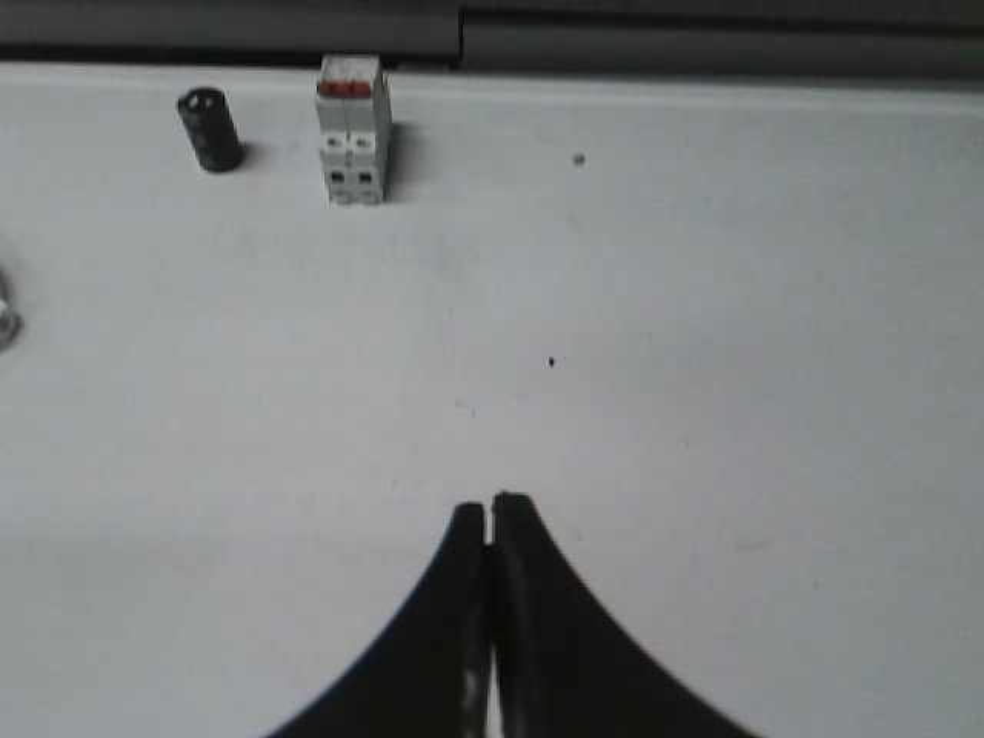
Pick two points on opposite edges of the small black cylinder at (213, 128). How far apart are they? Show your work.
Real span: about 2.8 cm
Edge pixels: (189, 137), (231, 122)
Span in pixels = sqrt((231 - 189)^2 + (137 - 122)^2) = 45 px
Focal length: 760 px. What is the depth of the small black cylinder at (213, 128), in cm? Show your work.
Distance = focal length * real span / span in pixels = 760 * 2.8 / 45 = 47.3 cm
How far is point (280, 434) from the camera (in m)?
0.399
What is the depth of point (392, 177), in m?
0.511
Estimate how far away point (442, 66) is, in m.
0.577
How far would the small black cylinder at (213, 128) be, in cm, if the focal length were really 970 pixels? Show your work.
Distance = focal length * real span / span in pixels = 970 * 2.8 / 45 = 60.4 cm
